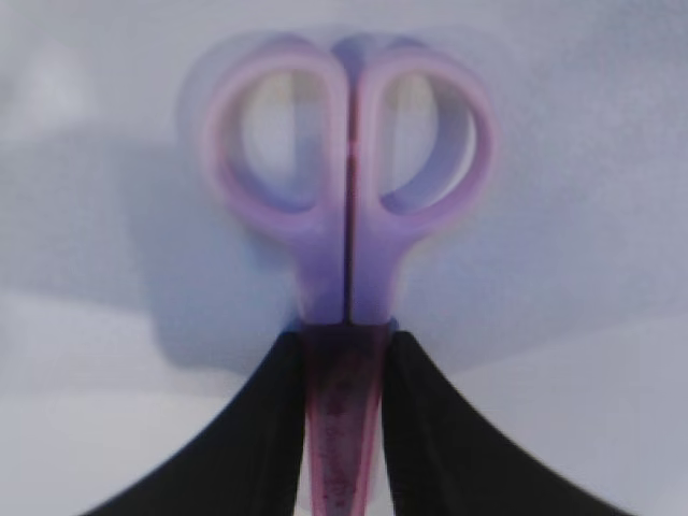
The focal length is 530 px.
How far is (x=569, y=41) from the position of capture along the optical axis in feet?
0.308

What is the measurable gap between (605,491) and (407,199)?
0.385 ft

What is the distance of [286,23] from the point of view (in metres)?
0.086

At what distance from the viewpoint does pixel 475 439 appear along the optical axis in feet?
0.250

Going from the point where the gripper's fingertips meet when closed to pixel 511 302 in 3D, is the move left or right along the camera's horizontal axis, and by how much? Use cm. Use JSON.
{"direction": "right", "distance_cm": 3.8}

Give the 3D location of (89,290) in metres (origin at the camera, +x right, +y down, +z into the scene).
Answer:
(-0.051, 0.010, 0.106)

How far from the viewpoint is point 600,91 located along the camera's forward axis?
9.9 centimetres

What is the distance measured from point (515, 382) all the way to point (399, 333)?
0.037 metres

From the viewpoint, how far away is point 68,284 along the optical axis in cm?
10.5

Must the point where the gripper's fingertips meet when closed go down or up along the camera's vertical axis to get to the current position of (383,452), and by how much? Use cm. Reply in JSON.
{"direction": "down", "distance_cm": 2.6}

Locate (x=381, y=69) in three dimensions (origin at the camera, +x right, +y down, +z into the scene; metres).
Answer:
(0.006, -0.027, 0.085)

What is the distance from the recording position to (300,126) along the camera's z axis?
0.087m

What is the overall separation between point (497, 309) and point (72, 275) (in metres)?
0.089

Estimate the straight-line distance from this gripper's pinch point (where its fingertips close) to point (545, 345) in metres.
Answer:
0.049

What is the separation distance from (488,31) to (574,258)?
0.173ft

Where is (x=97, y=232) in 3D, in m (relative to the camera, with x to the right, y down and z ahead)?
(-0.047, -0.001, 0.101)

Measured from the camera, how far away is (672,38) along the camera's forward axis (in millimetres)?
96

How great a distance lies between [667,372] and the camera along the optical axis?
13.4 centimetres

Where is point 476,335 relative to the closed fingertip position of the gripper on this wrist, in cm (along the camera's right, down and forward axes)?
(3.1, -0.3, 0.1)

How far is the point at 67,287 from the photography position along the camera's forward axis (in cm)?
10.5

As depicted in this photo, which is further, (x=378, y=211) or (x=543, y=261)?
(x=543, y=261)

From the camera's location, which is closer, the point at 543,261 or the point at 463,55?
the point at 463,55

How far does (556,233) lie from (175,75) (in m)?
0.081

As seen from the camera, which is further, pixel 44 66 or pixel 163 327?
pixel 163 327

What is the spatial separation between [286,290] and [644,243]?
78mm
